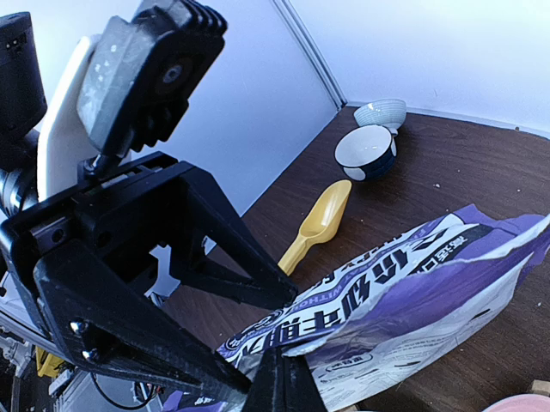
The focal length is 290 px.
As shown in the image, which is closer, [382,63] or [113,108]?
[113,108]

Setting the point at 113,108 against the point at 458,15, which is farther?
the point at 458,15

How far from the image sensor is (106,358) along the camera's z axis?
0.304ft

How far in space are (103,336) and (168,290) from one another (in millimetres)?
632

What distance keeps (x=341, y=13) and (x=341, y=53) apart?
0.391 feet

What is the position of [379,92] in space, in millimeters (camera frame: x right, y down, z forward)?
(247, -276, 657)

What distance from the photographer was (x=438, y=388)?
0.250m

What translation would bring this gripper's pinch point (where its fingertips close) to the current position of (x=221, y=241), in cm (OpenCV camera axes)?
(-2.9, -3.7, 4.4)

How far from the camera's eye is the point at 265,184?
2.459 ft

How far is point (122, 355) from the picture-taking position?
9.6 cm

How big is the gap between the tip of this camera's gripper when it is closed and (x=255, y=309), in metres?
0.406

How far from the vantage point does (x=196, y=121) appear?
1.979ft

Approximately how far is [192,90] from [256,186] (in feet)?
2.071

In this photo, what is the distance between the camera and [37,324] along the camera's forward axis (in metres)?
0.094

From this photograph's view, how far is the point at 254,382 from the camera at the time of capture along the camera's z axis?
69mm

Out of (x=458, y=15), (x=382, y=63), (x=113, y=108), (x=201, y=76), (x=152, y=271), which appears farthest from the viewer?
(x=382, y=63)

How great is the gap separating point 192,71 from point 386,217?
1.378ft

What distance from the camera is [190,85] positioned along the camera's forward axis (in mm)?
98

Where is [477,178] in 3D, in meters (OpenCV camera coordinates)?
(0.318, -0.040, 0.394)

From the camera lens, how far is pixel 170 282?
662mm

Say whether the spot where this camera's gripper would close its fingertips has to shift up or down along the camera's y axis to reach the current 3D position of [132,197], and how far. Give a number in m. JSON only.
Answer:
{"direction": "up", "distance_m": 0.057}

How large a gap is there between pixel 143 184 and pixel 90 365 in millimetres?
83

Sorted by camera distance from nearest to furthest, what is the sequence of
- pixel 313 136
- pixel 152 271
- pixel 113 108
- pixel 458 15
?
pixel 113 108, pixel 152 271, pixel 458 15, pixel 313 136

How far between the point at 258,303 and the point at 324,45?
70.0 cm

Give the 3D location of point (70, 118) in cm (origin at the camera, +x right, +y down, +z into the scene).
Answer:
(-7.4, -3.0, 8.2)

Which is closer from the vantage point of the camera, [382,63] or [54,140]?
[54,140]

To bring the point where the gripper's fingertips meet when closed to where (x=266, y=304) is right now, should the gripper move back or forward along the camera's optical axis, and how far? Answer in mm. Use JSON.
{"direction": "forward", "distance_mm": 48}
